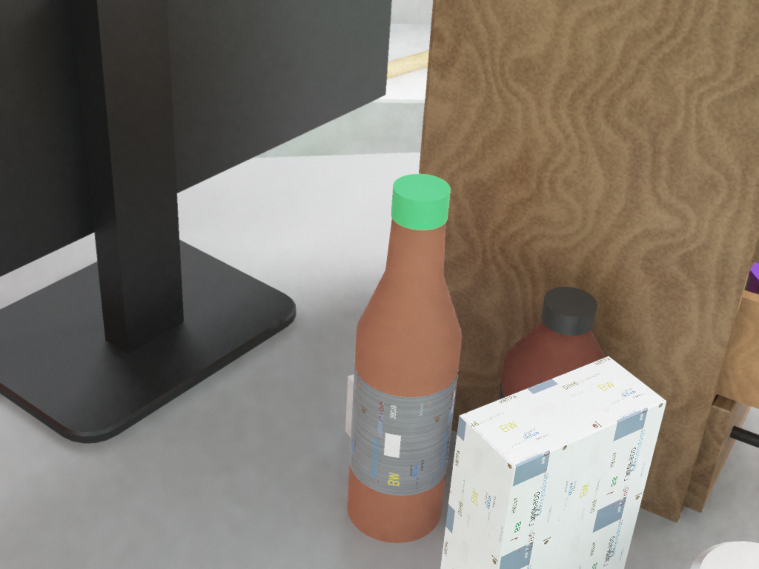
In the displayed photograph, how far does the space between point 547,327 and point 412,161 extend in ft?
1.659

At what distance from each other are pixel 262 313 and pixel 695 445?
1.133 feet

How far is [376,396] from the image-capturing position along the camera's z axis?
0.622m

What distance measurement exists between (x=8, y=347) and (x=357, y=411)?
0.304m

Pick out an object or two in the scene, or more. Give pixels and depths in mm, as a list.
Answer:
- bottle (405,374): 607 mm

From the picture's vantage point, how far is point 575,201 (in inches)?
25.03

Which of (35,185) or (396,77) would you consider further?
(396,77)

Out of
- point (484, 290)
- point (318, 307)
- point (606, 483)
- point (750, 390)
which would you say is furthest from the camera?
point (318, 307)

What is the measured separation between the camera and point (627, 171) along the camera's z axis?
0.610m

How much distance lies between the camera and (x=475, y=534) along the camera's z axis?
0.517 m

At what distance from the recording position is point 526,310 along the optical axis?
2.262ft

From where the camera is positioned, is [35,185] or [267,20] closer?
[35,185]

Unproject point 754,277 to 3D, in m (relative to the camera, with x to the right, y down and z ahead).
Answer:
(0.239, -0.004, 0.708)

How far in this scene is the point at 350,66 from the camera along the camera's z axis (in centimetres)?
93.2

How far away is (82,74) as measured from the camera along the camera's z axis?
2.294 ft

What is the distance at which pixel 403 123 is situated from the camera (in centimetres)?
197.6

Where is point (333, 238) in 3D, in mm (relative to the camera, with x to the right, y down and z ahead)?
(-41, -41, 976)

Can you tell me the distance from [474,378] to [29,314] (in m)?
0.346
